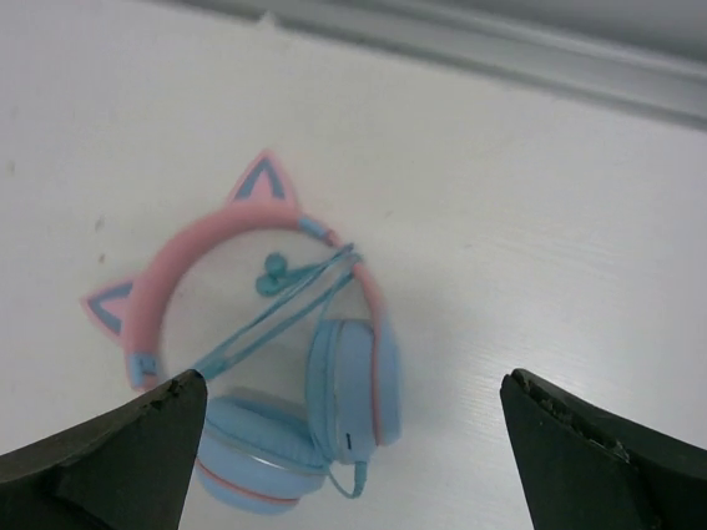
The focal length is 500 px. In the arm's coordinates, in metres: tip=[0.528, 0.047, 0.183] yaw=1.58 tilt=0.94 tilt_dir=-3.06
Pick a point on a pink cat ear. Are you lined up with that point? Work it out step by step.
Pink cat ear: at (263, 181)
Spot straight below the gripper: (376, 364)
Error right in the picture ≈ -0.084 m
Error up in the picture ≈ 0.134 m
Picture right, in the arm's axes = (cos(yaw), sin(yaw)) = (cos(1.58), sin(1.58)) = (-0.009, 1.000)
Picture up, in the arm's axes = (-sin(yaw), cos(yaw)) = (-1.000, -0.009)
Move = error right × picture right + error up × picture up = -0.084 × (-0.009, 1.000) + 0.134 × (-1.000, -0.009) = (-0.133, -0.085) m
Target = tip + move = (0.528, 0.047) + (-0.133, -0.085) = (0.395, -0.038) m
Length of the move = √((-0.133)² + (-0.085)²) = 0.158 m
Lined up (within 0.02 m)? 0.158 ≥ 0.02, so no
